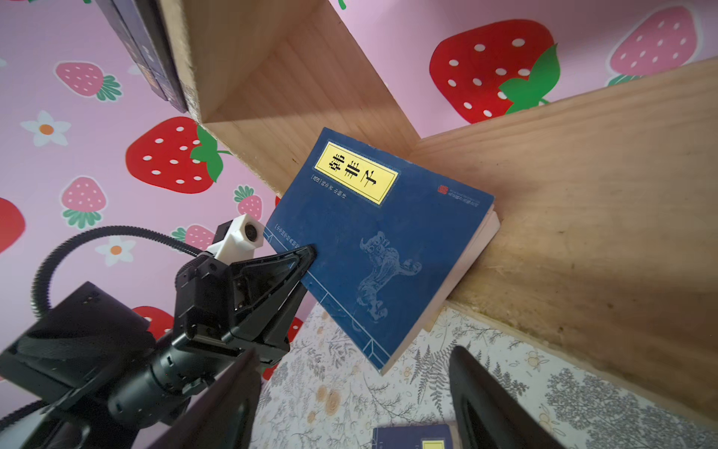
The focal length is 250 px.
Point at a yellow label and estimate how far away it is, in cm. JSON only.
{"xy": [347, 167], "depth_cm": 23.5}
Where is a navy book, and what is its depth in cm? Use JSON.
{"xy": [397, 226], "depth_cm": 18.8}
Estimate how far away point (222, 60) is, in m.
0.171
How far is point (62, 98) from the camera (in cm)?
49.5
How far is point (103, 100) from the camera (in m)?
0.526
